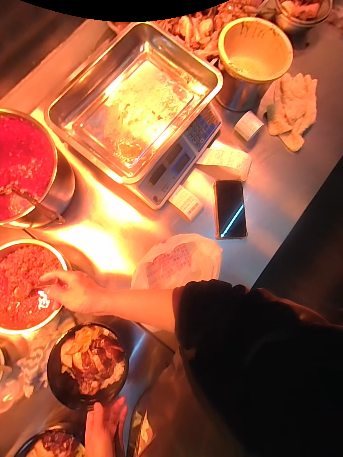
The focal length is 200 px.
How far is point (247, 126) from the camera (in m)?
0.543
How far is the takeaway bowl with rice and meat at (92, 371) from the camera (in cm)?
43.0
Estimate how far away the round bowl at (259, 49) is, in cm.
53.2
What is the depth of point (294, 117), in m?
0.586
